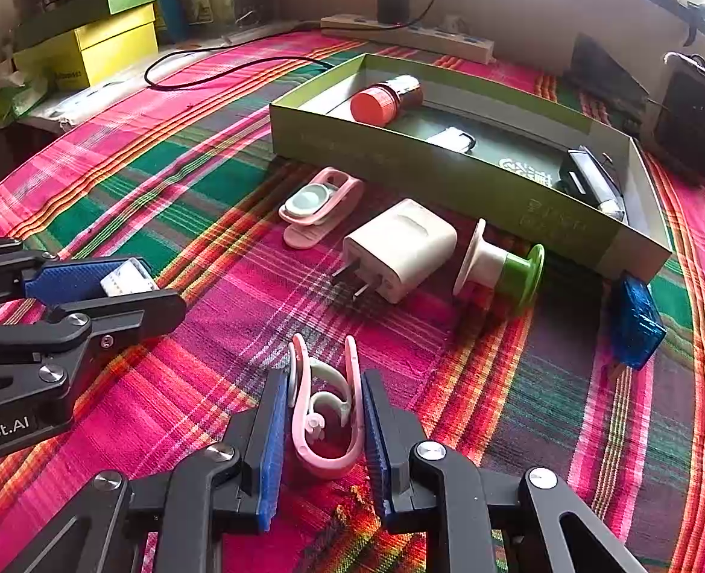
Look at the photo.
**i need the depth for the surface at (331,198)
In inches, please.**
6.6 inches.

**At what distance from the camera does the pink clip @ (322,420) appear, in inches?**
4.3 inches.

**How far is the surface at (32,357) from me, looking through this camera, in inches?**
2.9 inches.

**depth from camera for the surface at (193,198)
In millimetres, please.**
195 millimetres.

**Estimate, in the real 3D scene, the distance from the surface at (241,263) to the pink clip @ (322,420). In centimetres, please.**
8.6 centimetres.

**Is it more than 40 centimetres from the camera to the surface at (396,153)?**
No.

